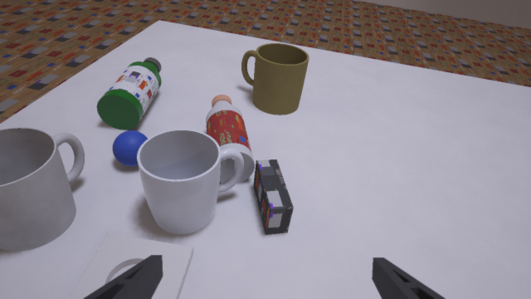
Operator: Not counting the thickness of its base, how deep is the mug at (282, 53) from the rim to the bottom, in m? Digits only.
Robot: 0.08
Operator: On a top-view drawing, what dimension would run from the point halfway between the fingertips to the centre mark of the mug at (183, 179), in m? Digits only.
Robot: 0.18
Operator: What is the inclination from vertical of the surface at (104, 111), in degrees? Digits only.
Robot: 0
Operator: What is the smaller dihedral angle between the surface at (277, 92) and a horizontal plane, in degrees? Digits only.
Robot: 89
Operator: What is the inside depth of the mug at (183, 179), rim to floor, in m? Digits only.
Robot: 0.08
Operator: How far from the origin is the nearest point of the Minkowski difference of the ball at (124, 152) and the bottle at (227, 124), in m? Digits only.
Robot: 0.07
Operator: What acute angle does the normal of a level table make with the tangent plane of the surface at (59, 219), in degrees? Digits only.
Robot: 3
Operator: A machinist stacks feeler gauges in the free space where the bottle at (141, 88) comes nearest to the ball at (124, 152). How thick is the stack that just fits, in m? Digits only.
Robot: 0.04
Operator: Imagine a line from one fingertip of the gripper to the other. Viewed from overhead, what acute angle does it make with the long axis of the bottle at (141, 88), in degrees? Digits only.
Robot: 88
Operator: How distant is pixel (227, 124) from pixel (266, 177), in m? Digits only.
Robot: 0.09
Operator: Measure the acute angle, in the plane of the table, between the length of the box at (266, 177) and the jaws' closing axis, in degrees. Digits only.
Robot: 78
